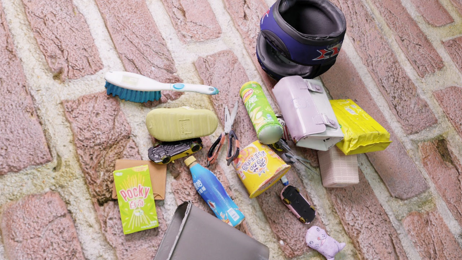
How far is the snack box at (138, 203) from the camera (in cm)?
81.8
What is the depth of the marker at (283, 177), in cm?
97.2
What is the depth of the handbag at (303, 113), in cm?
92.6
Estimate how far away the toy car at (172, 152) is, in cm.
90.1
